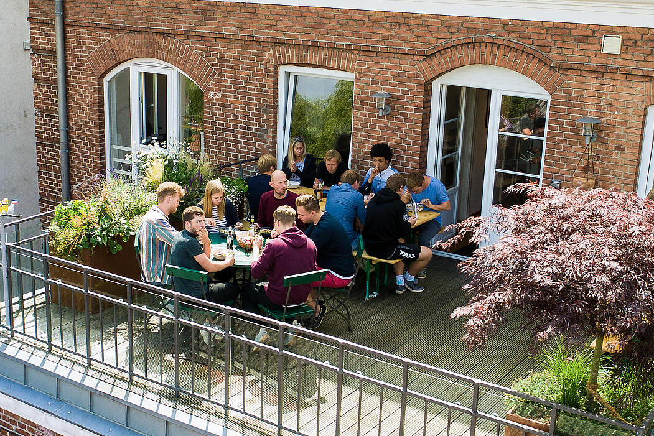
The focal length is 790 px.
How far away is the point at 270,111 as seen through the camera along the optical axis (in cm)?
1139

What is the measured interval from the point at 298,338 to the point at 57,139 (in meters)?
8.75

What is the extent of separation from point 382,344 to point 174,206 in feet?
8.02

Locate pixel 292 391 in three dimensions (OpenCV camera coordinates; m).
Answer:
(-0.28, 1.40, 6.36)

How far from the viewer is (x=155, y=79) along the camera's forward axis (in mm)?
12584

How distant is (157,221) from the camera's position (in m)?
7.25

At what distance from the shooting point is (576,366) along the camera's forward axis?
528 cm

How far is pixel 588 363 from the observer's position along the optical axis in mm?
5832

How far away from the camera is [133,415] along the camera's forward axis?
266 inches

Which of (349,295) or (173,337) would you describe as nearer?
(173,337)

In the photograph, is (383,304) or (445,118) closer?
(383,304)

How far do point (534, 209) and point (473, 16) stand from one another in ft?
15.8

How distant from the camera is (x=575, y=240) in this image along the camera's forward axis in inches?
191

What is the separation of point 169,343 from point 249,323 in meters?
1.13

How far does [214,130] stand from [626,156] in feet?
19.7

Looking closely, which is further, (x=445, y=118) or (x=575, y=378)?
(x=445, y=118)

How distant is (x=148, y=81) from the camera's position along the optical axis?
41.5ft

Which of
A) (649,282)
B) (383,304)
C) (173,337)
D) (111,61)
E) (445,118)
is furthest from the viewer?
(111,61)

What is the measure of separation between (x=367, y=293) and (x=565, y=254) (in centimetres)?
429

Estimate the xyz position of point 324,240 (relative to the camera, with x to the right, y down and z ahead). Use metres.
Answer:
(-0.02, 0.22, 7.73)

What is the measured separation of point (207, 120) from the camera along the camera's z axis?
12005mm

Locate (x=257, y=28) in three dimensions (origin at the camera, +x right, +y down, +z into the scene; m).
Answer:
(-0.97, -2.63, 11.06)

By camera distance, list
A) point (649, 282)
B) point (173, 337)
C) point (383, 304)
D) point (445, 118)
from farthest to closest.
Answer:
point (445, 118), point (383, 304), point (173, 337), point (649, 282)
